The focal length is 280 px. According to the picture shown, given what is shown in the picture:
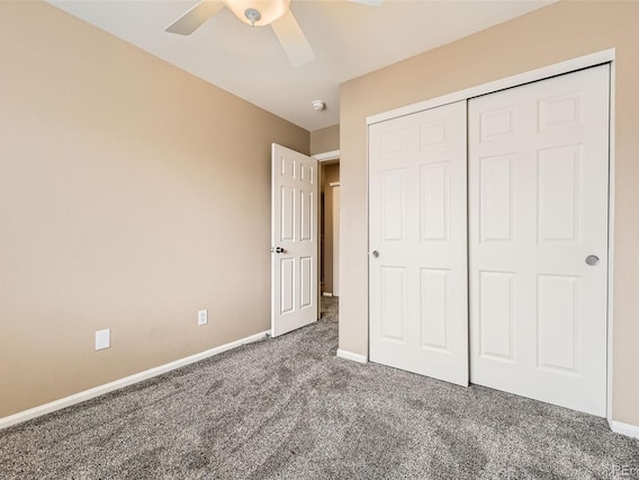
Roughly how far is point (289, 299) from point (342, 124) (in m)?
1.85

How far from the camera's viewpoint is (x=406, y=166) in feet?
7.14

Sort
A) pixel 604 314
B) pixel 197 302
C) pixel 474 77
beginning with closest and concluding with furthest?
pixel 604 314 → pixel 474 77 → pixel 197 302

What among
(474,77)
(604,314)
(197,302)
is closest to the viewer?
(604,314)

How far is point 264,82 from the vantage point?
2511 mm

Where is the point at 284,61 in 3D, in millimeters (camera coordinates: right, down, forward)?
(-274, -1390, 2200)

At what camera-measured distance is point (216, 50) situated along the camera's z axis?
2075mm

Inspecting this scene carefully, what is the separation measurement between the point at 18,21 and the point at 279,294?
2.56 metres

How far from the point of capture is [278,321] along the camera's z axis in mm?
2925

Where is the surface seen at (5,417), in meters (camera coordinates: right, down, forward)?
(-1.68, 0.95, 1.54)

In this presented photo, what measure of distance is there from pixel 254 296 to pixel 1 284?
5.80 feet

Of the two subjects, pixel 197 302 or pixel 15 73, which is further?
pixel 197 302

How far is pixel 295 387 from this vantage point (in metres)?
1.92

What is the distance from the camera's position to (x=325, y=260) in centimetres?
514

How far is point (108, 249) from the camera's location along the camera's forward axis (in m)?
1.93

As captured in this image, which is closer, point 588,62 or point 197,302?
point 588,62

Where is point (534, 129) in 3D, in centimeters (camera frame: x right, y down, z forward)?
(133, -68, 171)

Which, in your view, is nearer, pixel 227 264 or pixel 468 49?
pixel 468 49

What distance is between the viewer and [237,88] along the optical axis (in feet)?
8.59

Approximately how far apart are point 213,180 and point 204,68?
90 cm

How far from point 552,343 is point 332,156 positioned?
2748 mm

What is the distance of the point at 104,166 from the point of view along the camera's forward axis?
1917 mm

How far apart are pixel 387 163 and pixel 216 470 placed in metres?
2.16
